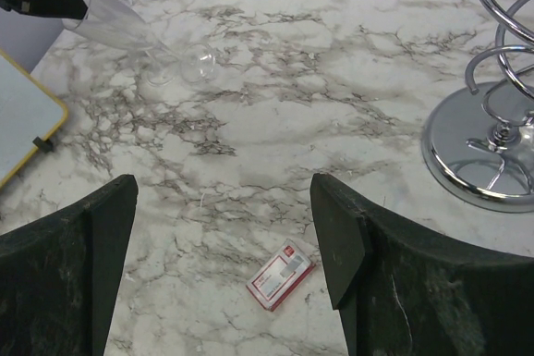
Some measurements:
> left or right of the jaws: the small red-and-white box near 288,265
Right.
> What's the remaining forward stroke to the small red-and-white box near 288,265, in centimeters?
5.8 centimetres.
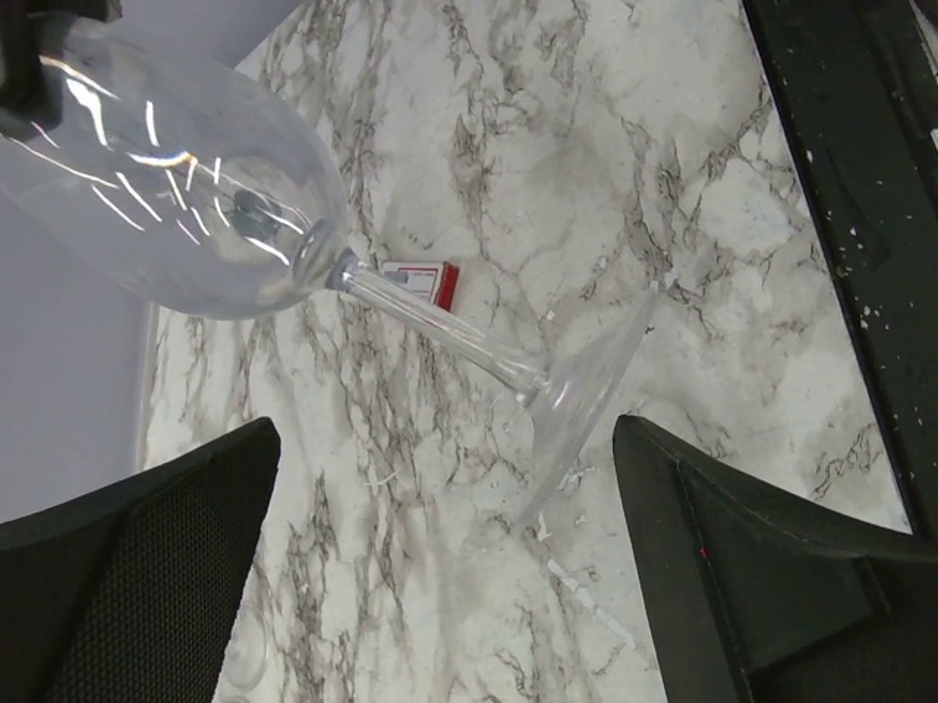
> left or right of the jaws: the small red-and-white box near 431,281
Left.
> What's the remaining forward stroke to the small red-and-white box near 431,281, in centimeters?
22.7 centimetres.
